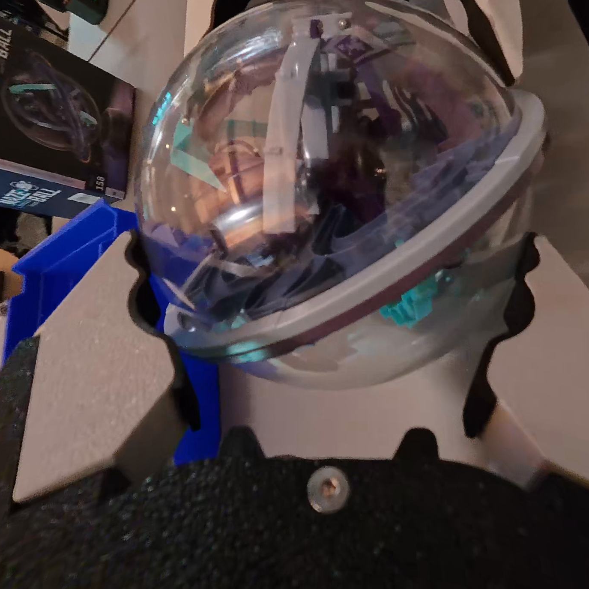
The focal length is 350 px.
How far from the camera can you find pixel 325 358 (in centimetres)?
10.9

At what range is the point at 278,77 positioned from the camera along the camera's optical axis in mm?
94

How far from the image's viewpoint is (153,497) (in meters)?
0.056

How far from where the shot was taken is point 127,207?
473 millimetres

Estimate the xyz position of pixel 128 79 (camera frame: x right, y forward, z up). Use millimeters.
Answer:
(-244, 510, 326)

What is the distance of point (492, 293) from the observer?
0.110 meters

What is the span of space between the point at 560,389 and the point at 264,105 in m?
0.102

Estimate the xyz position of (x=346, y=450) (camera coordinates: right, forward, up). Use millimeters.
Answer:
(37, 236, -98)

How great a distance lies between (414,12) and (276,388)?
0.813 ft

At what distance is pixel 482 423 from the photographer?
0.229ft

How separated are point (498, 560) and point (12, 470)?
0.240 feet

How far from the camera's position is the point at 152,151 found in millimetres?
117

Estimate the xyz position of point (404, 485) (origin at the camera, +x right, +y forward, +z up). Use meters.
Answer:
(0.017, 0.053, -0.027)

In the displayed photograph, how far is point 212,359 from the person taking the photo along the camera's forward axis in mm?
110

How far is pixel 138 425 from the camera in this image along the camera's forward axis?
0.224 feet
